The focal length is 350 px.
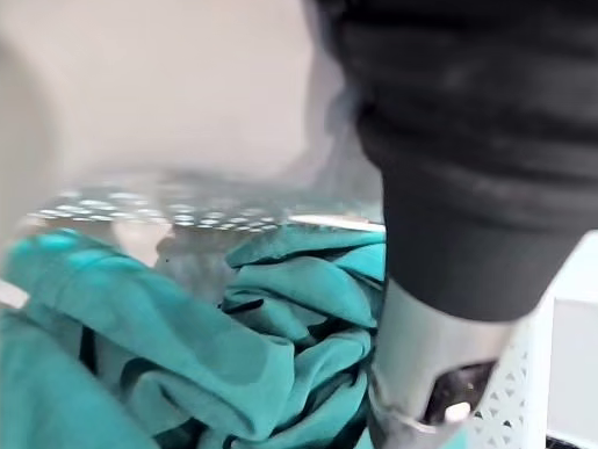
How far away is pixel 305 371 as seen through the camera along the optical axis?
126mm

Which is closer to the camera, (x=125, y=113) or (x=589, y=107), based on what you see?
(x=589, y=107)

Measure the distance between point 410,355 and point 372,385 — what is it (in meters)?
0.02

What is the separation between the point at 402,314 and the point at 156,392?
0.280ft

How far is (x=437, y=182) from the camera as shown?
4.6cm

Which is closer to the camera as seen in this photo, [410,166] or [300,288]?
[410,166]

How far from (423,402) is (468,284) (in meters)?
0.03

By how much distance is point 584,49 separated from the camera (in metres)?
0.03

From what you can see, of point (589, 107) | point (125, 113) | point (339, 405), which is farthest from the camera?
point (339, 405)

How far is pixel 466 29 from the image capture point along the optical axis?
3.6cm

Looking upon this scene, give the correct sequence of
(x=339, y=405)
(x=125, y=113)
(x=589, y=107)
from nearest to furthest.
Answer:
(x=589, y=107) → (x=125, y=113) → (x=339, y=405)

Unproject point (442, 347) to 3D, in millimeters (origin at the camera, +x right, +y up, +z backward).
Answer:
(26, -22, -61)

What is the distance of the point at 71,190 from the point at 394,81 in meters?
0.06

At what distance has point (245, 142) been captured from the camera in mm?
63

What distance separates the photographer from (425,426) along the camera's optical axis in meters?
0.07

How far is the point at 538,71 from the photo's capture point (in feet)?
0.11

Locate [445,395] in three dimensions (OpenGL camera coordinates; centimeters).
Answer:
(2.9, -3.4, -6.7)

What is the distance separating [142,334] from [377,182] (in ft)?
0.30

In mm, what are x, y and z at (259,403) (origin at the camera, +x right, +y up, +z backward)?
(-12, -55, -109)

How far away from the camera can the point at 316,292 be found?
0.14 m

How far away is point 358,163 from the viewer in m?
0.07

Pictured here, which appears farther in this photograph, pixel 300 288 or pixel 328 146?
pixel 300 288

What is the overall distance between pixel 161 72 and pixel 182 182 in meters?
0.03
